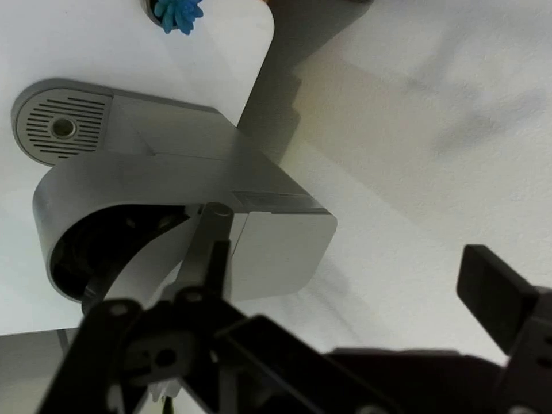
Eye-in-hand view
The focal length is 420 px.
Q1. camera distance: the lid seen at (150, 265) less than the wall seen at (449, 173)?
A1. yes

